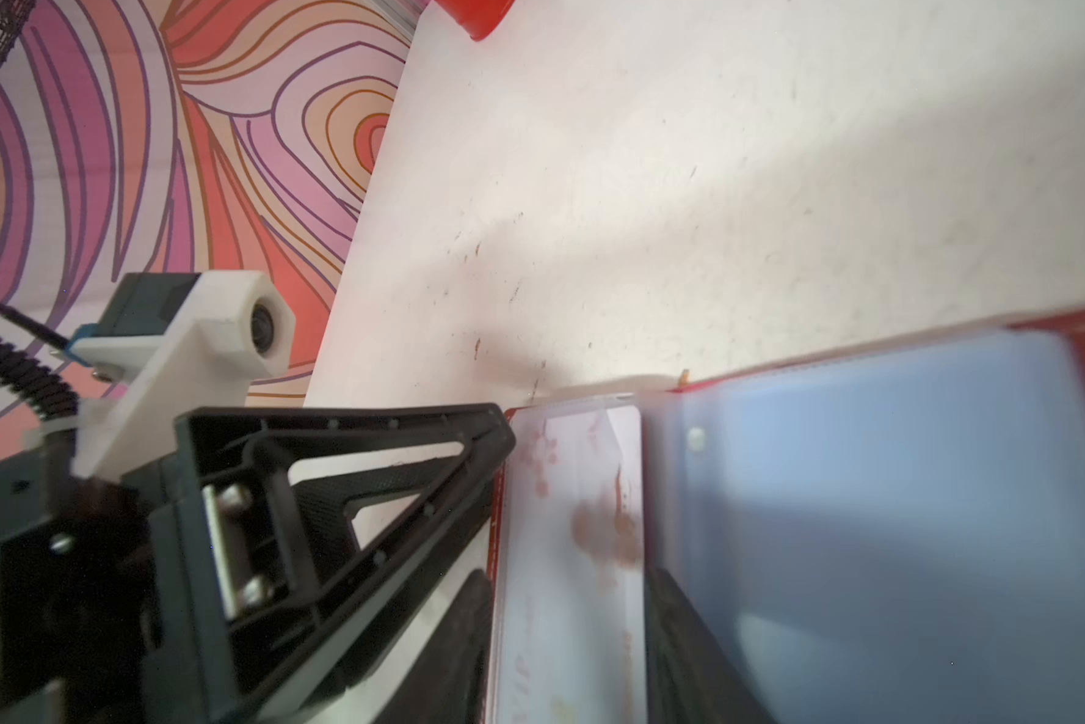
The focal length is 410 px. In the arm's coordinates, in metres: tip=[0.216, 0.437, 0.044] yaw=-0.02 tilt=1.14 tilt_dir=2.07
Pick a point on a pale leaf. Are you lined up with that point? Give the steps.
Pale leaf: at (571, 530)
Spot straight below the gripper: (622, 585)
Gap right in the picture: about -0.016 m
Gap up in the picture: about 0.013 m
Picture right, in the arm's axes = (cos(yaw), sin(yaw)) = (cos(-0.02), sin(-0.02)) = (1.000, -0.020)
Picture up, in the arm's axes = (-sin(yaw), cos(yaw)) = (0.020, 1.000)
Move = gap right * picture right + gap up * picture up = -0.016 * (1.000, -0.020) + 0.013 * (0.020, 1.000) = (-0.016, 0.013) m
Goal = tip + move = (0.216, 0.437) + (-0.016, 0.013) = (0.200, 0.450) m
Distance to move = sqrt((-0.016)^2 + 0.013^2) = 0.021 m
Lined up (within 0.02 m)? 0.021 >= 0.02, so no
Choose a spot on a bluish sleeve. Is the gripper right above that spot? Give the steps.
Bluish sleeve: at (889, 498)
Spot straight below the gripper: (622, 585)
Gap right in the picture: about 0.062 m
Gap up in the picture: about 0.015 m
Picture right, in the arm's axes = (cos(yaw), sin(yaw)) = (cos(-0.02), sin(-0.02)) = (1.000, -0.020)
Picture up, in the arm's axes = (-sin(yaw), cos(yaw)) = (0.020, 1.000)
Move = gap right * picture right + gap up * picture up = 0.062 * (1.000, -0.020) + 0.015 * (0.020, 1.000) = (0.062, 0.014) m
Goal = tip + move = (0.216, 0.437) + (0.062, 0.014) = (0.278, 0.451) m
Distance to move = sqrt(0.062^2 + 0.014^2) = 0.064 m
Lined up (within 0.02 m)? 0.064 >= 0.02, so no
